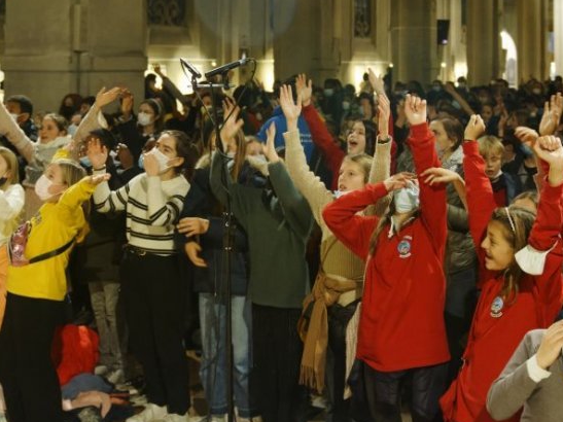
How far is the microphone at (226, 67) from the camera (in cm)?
410.5
